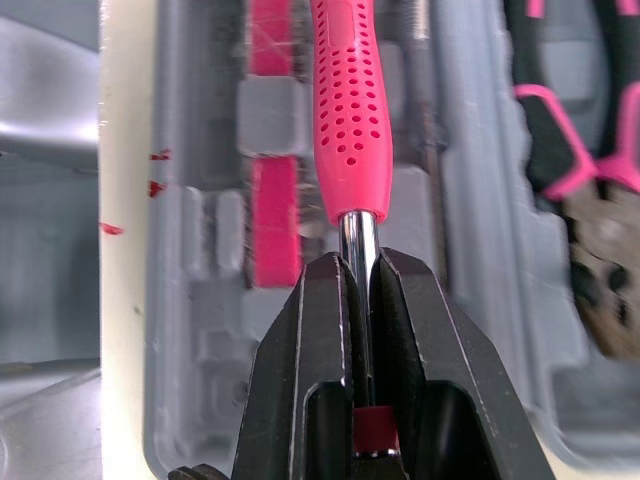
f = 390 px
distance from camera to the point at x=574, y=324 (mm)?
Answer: About 127mm from the camera.
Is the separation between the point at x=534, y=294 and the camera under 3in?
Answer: no
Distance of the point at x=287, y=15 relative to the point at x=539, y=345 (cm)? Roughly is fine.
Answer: ~14cm
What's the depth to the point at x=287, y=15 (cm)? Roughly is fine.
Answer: The camera is 14cm from the point at x=287, y=15.
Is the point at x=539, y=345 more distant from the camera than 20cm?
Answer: no
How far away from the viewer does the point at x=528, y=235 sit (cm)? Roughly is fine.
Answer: 13cm.
